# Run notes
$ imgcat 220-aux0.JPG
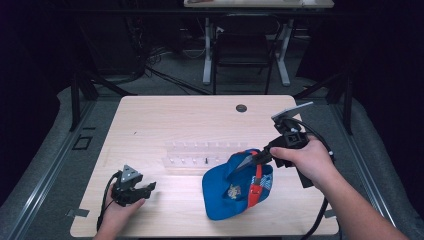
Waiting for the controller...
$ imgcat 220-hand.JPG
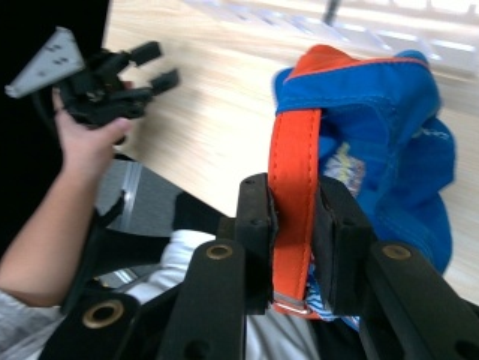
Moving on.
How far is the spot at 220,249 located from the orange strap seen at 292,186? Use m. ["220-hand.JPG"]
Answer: 0.040 m
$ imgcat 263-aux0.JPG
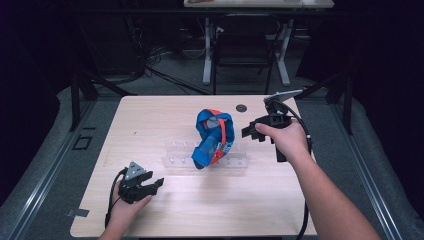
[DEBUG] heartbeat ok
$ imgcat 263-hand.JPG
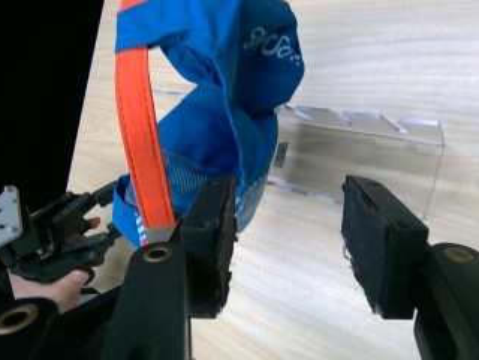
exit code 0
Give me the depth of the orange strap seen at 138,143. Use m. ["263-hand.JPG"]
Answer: 0.142 m
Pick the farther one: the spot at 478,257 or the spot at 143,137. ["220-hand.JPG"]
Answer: the spot at 143,137
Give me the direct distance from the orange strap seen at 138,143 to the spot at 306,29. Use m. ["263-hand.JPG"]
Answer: 0.254 m
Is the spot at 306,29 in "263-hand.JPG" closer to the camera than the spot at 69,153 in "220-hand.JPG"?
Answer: yes
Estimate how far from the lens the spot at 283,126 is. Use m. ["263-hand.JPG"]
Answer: 0.326 m
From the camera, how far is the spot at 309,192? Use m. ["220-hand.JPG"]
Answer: 0.103 m
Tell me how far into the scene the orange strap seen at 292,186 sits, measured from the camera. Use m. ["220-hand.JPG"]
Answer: 0.105 m
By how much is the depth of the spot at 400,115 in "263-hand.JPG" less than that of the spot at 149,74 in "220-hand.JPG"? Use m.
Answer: 0.229 m
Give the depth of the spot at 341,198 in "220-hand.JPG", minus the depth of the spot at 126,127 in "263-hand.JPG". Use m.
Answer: -0.055 m
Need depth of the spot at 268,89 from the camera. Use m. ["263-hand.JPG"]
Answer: 0.185 m
